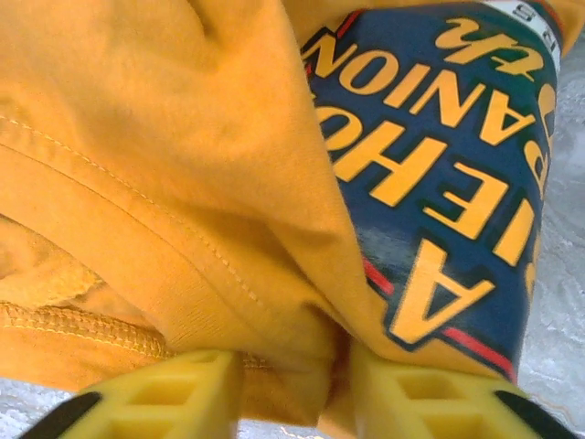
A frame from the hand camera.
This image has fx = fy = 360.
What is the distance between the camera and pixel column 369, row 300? 0.075 m
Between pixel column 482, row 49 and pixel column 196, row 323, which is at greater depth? Pixel column 482, row 49
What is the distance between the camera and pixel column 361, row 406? 0.082 m
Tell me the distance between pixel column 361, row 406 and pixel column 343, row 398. 0.016 m
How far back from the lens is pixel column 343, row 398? 0.096 m
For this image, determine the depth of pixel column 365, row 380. 0.077 m
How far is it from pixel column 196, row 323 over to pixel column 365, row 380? 0.038 m
